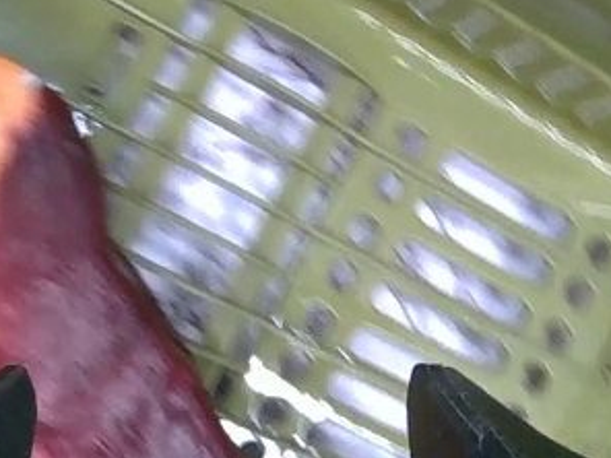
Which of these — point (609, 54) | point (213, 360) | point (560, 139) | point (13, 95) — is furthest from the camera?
point (560, 139)

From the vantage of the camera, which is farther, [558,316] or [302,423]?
[558,316]

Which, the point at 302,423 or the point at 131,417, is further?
the point at 302,423

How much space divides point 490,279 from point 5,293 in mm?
158

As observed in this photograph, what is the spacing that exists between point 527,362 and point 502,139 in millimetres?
75

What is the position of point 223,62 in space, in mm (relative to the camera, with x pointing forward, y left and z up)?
(271, 25, 50)

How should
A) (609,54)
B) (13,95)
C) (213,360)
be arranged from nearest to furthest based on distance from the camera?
(13,95) < (609,54) < (213,360)

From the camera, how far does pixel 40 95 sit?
8.72 inches

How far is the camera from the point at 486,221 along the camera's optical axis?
0.976 ft

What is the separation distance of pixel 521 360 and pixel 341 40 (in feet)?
0.399

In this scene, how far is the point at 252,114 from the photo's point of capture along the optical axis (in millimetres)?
275

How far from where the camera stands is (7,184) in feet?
0.707

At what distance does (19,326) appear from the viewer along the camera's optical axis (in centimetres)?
21.7

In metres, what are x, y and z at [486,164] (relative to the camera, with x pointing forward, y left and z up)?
(0.296, -0.058, 0.021)

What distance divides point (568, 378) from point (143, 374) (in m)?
0.154

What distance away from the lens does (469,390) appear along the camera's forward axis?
13.0cm

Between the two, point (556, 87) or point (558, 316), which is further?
point (558, 316)

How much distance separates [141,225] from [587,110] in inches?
5.66

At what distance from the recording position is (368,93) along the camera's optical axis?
28.3 centimetres

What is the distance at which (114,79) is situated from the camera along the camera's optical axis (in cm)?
26.3

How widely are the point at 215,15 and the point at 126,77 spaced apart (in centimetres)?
3.2

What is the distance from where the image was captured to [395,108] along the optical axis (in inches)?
11.25

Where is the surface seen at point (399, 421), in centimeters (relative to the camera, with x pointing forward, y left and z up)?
(29.2, -3.1, -6.3)
